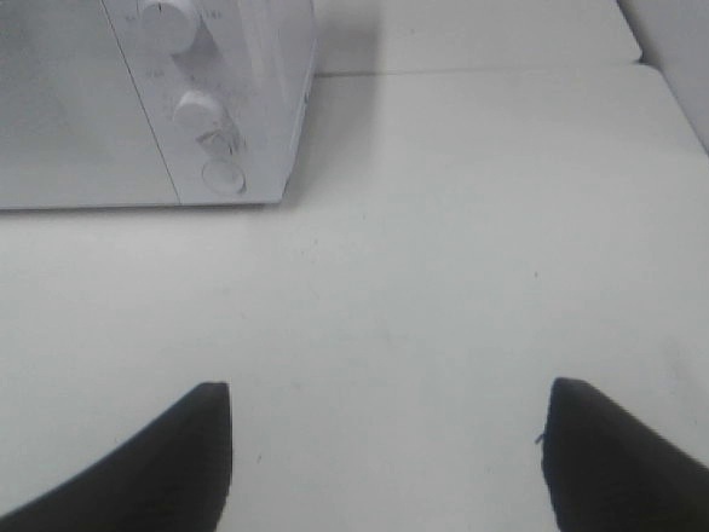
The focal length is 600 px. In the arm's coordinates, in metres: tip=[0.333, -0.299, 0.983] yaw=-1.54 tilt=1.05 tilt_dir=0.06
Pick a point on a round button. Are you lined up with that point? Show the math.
Round button: at (224, 178)
Going straight down, the gripper lands: below the image
Gap right in the image ≈ -0.142 m
Gap up in the image ≈ 0.339 m
Image right, in the arm's axes = (cos(yaw), sin(yaw)) = (cos(-1.54), sin(-1.54)) = (0.031, -1.000)
Image up, in the arm's axes = (-sin(yaw), cos(yaw)) = (1.000, 0.031)
Move = gap right * image right + gap up * image up = -0.142 * (0.031, -1.000) + 0.339 * (1.000, 0.031) = (0.335, 0.153) m
New position = tip + move = (0.333, -0.299) + (0.335, 0.153) = (0.668, -0.146) m
Distance to move = sqrt(0.335^2 + 0.153^2) = 0.368 m
Lined up (within 0.02 m)? 0.368 >= 0.02, so no
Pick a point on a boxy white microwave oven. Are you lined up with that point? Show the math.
Boxy white microwave oven: at (138, 102)
Going straight down, the gripper lands: below the image
Gap right in the image ≈ -0.191 m
Gap up in the image ≈ 0.345 m
Image right, in the arm's axes = (cos(yaw), sin(yaw)) = (cos(-1.54), sin(-1.54)) = (0.031, -1.000)
Image up, in the arm's axes = (-sin(yaw), cos(yaw)) = (1.000, 0.031)
Move = gap right * image right + gap up * image up = -0.191 * (0.031, -1.000) + 0.345 * (1.000, 0.031) = (0.339, 0.202) m
New position = tip + move = (0.333, -0.299) + (0.339, 0.202) = (0.672, -0.097) m
Distance to move = sqrt(0.339^2 + 0.202^2) = 0.395 m
Lined up (within 0.02 m)? 0.395 >= 0.02, so no
